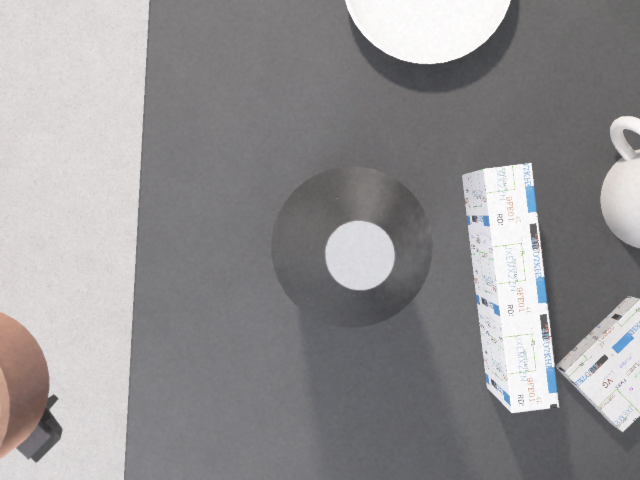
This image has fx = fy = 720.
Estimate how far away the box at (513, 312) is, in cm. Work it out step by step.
Actual size ≈ 18.5 cm
Opposite edges: (496, 167), (525, 410)
Size in the image = sqrt((525 - 496)^2 + (410 - 167)^2) = 245 px
Distance from the camera = focal length * actual size / size in the image = 720 * 18.5 / 245 = 54.4 cm
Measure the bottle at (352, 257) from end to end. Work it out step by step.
Actual size ≈ 8.6 cm
Opposite edges: (352, 166), (352, 327)
Size in the image = 327 - 166 = 161 px
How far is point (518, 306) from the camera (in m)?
0.54
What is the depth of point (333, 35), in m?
0.62
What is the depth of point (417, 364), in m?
0.63
